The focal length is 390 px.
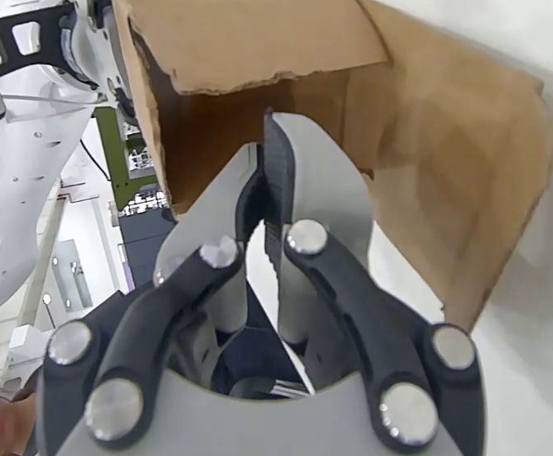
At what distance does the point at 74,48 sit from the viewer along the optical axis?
218mm

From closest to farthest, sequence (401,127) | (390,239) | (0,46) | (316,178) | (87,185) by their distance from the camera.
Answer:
1. (316,178)
2. (401,127)
3. (390,239)
4. (0,46)
5. (87,185)

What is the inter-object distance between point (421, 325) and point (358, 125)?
8.6 cm

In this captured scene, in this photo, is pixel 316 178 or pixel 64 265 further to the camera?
pixel 64 265

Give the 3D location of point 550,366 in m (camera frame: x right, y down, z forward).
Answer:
(0.069, 0.035, 0.102)

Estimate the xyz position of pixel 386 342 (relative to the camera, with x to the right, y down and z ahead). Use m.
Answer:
(0.018, 0.019, 0.070)

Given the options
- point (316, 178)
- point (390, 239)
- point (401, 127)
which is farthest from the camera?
point (390, 239)

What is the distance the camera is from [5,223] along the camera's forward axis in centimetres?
40.1

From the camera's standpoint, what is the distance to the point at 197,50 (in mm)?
103

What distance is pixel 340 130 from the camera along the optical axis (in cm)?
15.5

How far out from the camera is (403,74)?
11.2 cm

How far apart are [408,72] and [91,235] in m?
6.418

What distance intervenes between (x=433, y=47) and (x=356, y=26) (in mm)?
31

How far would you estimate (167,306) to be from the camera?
78mm

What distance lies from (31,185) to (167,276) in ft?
1.191

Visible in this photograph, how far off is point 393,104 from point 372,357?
0.083m

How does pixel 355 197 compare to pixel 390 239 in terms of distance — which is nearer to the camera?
pixel 355 197

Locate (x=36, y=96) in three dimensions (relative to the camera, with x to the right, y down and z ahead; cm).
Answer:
(-19.5, -10.4, 29.6)

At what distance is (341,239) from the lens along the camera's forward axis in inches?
3.68

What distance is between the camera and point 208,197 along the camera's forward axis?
10.5 cm

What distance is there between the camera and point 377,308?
7.4 cm

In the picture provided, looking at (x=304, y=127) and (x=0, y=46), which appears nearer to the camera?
(x=304, y=127)

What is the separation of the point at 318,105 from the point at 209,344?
0.351ft
